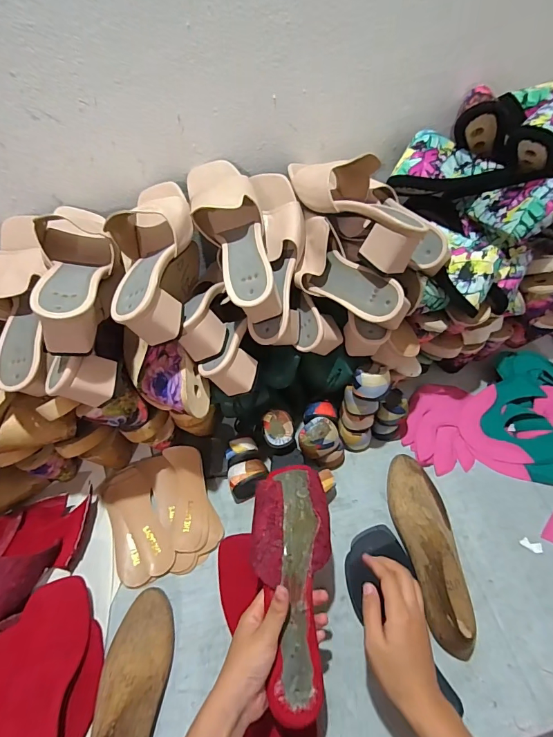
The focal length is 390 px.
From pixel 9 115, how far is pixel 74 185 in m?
0.09

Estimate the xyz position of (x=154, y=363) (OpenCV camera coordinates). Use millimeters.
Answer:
(-160, -7, 511)

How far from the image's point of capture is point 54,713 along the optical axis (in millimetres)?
430

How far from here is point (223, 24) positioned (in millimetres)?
437

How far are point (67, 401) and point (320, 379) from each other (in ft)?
1.16

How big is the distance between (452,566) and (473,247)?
41.6cm

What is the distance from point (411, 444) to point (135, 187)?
0.57 meters

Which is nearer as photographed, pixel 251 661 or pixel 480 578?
pixel 251 661

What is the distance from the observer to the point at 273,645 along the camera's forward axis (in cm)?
37.8

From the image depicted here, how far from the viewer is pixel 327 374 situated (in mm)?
604

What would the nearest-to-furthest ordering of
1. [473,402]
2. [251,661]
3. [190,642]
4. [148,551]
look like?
[251,661], [190,642], [148,551], [473,402]

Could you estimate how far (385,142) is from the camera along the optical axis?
23.60 inches

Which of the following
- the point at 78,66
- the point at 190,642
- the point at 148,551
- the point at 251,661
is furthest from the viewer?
the point at 148,551

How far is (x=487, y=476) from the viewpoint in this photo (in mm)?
603

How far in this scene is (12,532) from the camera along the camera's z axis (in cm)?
57.5

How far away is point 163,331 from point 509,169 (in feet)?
1.78

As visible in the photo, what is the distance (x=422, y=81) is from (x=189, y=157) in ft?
1.15

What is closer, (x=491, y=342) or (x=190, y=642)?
(x=190, y=642)

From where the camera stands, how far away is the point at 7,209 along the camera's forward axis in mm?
524

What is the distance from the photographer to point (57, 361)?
461 mm

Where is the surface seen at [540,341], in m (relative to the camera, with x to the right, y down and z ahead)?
(0.507, -0.052, 0.750)

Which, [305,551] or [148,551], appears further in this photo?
[148,551]

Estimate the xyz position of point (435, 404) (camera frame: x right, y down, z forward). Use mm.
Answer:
(274, 62, 675)
